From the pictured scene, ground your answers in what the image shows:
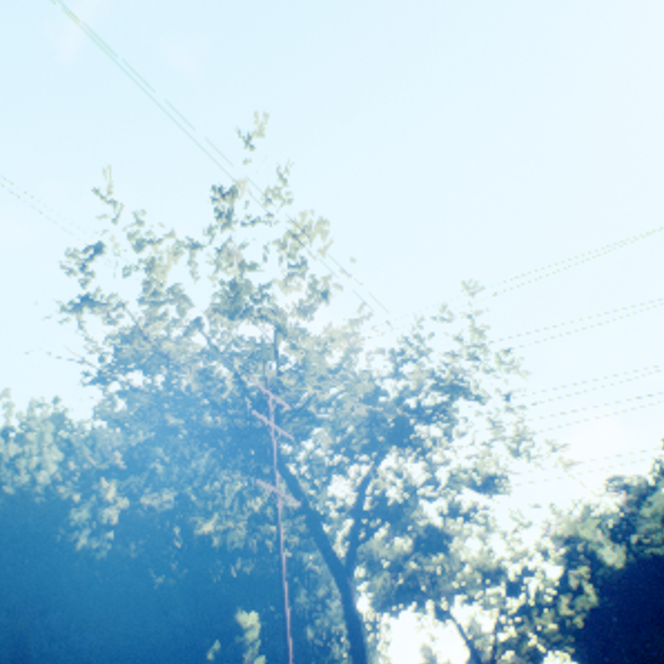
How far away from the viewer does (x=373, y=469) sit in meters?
35.1

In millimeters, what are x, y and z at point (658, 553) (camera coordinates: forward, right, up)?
(52529, 23069, -16258)

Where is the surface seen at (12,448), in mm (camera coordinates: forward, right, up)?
(58884, -27824, -10432)

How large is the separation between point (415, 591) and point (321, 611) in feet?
55.4

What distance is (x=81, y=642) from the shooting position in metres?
54.6

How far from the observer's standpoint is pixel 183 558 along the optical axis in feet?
171

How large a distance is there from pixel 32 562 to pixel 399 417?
3901cm

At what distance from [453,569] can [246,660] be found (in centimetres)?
1770

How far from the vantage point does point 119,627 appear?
165 feet

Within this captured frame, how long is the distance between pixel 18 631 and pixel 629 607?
47376 mm

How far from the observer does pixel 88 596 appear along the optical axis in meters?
48.7

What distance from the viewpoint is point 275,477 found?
53.4 ft

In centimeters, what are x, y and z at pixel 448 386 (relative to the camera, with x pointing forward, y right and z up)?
(3768, 588, -310)

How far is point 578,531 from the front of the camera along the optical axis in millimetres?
65523

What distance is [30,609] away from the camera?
55.7 metres

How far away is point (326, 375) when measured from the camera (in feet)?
109
